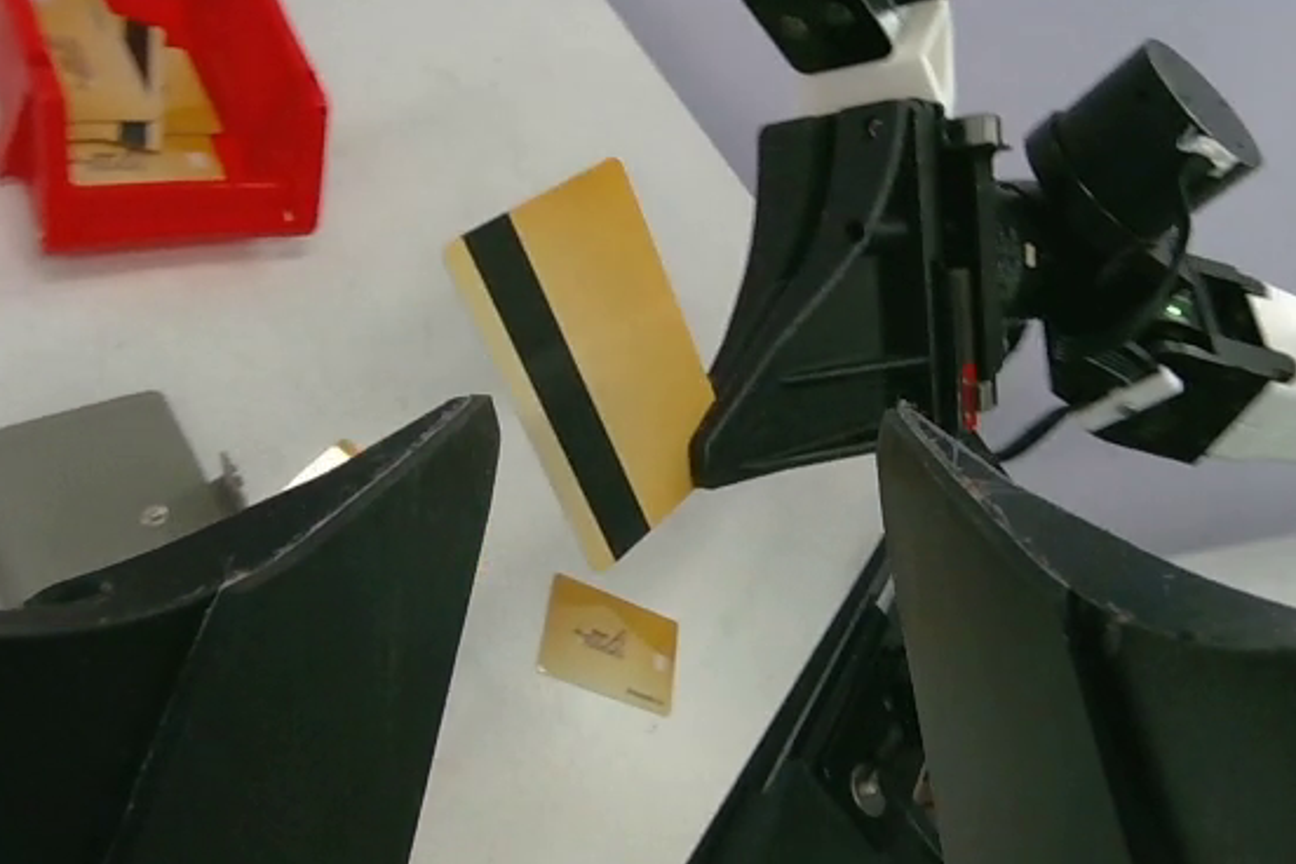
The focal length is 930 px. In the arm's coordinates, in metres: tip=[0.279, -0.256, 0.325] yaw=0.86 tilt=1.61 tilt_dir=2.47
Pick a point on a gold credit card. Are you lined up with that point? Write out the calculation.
Gold credit card: at (564, 285)
Spot straight below the gripper: (136, 804)
Error right in the picture ≈ -0.007 m, after correcting for the viewing angle (in raw pixels, the point is right of the landing spot)
Error up in the picture ≈ 0.054 m
Picture right, in the arm's axes = (cos(yaw), sin(yaw)) = (cos(0.86), sin(0.86)) = (0.652, 0.758)
Picture up, in the arm's axes = (-sin(yaw), cos(yaw)) = (-0.758, 0.652)
Move = error right * picture right + error up * picture up = -0.007 * (0.652, 0.758) + 0.054 * (-0.758, 0.652) = (-0.045, 0.030) m
Goal = tip + move = (0.279, -0.256) + (-0.045, 0.030) = (0.234, -0.226) m
Length of the move = sqrt((-0.045)^2 + 0.030^2) = 0.054 m
Lined up (within 0.02 m)? 0.054 >= 0.02, so no
